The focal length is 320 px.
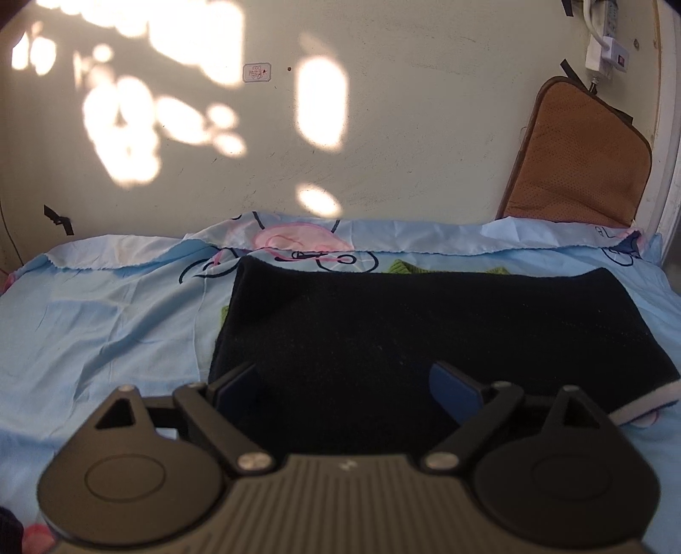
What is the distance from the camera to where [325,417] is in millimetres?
144

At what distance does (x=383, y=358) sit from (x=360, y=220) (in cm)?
28.0

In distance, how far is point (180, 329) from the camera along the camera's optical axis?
237 mm

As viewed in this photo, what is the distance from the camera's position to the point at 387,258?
363mm

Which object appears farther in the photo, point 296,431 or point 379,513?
point 296,431

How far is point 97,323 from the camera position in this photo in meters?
0.229

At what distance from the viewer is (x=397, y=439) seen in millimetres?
137

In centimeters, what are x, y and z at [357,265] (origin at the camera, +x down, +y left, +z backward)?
(-2.9, -1.1, -34.6)

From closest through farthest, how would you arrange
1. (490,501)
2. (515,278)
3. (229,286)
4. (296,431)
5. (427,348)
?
(490,501) → (296,431) → (427,348) → (515,278) → (229,286)

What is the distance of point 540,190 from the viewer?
0.404 meters

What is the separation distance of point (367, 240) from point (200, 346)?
0.805 feet

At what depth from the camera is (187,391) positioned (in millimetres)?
93

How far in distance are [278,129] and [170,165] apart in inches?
6.12

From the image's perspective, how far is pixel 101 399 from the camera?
0.546 feet

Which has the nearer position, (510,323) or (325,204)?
(510,323)

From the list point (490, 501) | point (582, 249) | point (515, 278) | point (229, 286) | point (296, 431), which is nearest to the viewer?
point (490, 501)

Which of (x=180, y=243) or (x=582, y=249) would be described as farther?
(x=582, y=249)

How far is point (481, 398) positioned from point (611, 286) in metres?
0.259

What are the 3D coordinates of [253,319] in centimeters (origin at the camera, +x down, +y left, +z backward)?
(1.8, 6.3, -20.4)

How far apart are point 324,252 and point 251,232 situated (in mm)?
94

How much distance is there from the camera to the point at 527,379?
161mm

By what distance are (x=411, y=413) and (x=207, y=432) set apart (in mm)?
105

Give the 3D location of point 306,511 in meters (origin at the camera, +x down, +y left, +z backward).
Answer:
(0.036, 0.007, -0.043)
